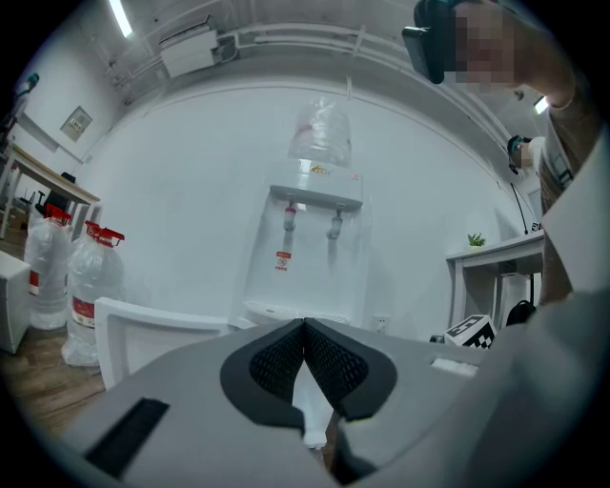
How far into the scene is the spot at pixel (286, 277), counting from the camera? Answer in a sentence. Answer: Relative to the camera, the spot at pixel (286, 277) sits at a depth of 13.0 inches.
What is the depth separation between the dispenser at pixel (310, 238) and the spot at pixel (401, 263), the farther of the two? Answer in a sentence. Answer: The range offset of the spot at pixel (401, 263) beyond the dispenser at pixel (310, 238) is 10.7 inches.
Is the spot at pixel (437, 220) at a shallower depth than the spot at pixel (406, 333)? Reply YES or NO. Answer: NO
Which one is closer up, the spot at pixel (379, 322) or the spot at pixel (423, 230)? Answer in a sentence. Answer: Of the spot at pixel (423, 230) and the spot at pixel (379, 322), the one nearer the lens is the spot at pixel (379, 322).
Checking: how far is the spot at pixel (379, 322) from the dispenser at pixel (310, 238)? Answer in a sentence. Answer: Between the spot at pixel (379, 322) and the dispenser at pixel (310, 238), the distance is 20.6 inches.
Please report the distance between the lens and the spot at pixel (375, 312). Answer in a sentence. Answer: From where the picture was taken, the spot at pixel (375, 312) is about 22.3 inches away.
